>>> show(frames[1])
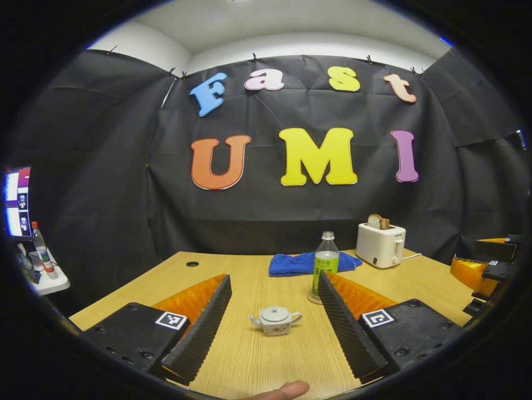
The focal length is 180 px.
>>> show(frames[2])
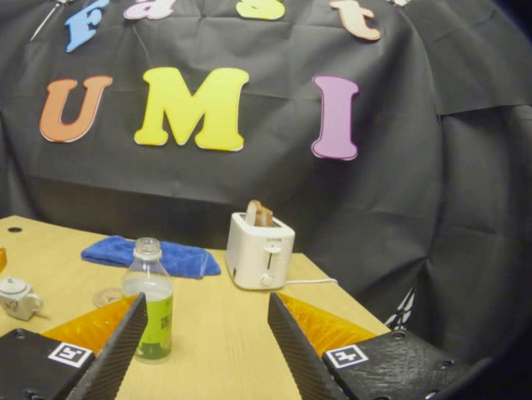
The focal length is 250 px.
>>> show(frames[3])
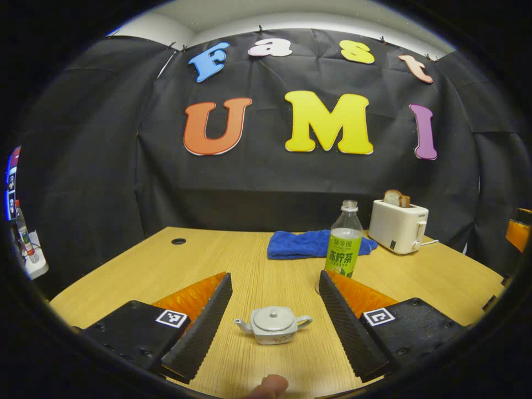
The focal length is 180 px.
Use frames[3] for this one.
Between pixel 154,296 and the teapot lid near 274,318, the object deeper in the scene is pixel 154,296.
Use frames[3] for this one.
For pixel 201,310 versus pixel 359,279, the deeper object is pixel 359,279.
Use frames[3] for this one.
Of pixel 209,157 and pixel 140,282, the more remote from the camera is pixel 209,157.
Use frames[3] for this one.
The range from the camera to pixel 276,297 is 289 mm.
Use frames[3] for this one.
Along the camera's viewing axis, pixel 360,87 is 534 mm out.
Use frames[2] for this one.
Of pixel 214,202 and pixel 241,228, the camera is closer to pixel 241,228.
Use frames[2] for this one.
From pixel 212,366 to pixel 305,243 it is 579 mm.
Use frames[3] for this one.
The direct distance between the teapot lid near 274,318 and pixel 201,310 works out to 121 mm.
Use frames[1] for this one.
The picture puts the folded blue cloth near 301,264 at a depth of 576 mm.
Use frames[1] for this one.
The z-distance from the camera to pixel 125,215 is 652 mm.
